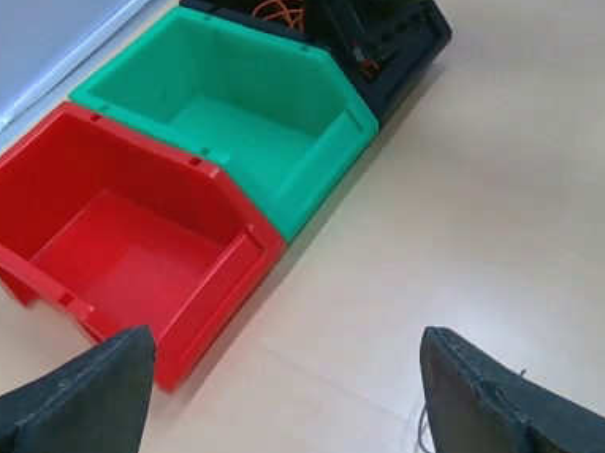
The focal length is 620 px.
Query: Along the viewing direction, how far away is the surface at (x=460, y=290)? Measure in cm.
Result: 39.4 cm
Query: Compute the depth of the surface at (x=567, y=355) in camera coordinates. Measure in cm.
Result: 35.8 cm
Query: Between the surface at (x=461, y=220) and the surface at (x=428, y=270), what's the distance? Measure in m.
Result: 0.047 m
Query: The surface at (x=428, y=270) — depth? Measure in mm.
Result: 407 mm
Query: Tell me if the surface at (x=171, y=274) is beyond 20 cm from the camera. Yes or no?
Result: Yes
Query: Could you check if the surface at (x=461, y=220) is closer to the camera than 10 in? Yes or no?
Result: No
